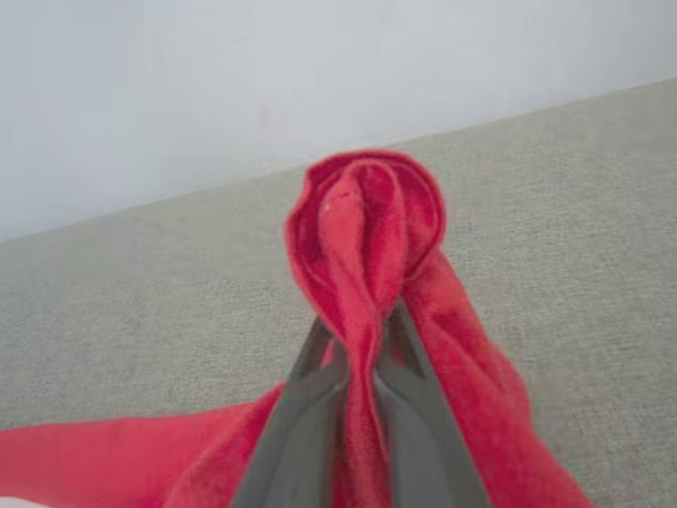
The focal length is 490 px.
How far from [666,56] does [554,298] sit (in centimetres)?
40.6

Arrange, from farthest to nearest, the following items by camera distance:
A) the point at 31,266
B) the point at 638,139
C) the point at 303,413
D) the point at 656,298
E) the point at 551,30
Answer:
the point at 551,30
the point at 31,266
the point at 638,139
the point at 656,298
the point at 303,413

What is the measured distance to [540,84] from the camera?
1.623 ft

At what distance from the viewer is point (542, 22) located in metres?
0.46

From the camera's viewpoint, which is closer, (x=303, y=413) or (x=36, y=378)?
(x=303, y=413)

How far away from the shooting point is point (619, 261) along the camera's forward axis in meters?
0.21

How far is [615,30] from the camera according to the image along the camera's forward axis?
0.46 metres

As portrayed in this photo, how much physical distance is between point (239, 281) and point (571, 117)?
0.858 feet

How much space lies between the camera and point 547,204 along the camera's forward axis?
264 millimetres

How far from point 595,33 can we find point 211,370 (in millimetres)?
471

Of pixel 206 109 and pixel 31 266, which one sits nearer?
pixel 31 266

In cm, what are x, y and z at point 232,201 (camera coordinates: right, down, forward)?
(-8.1, -4.0, 38.8)

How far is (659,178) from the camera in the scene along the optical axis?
255 millimetres

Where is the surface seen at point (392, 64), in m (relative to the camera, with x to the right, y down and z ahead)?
(0.057, -0.192, 0.500)

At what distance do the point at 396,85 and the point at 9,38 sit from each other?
396mm

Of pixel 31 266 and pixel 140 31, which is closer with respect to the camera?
pixel 31 266

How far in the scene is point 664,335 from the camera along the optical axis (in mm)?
180

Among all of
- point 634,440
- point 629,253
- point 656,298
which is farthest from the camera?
point 629,253

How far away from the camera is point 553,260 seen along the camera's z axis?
0.23 meters

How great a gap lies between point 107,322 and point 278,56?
0.33 meters

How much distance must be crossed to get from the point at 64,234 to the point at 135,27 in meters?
0.22

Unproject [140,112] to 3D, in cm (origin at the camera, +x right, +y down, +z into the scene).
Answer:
(-21.5, -15.4, 55.9)

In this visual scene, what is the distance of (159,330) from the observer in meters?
0.28
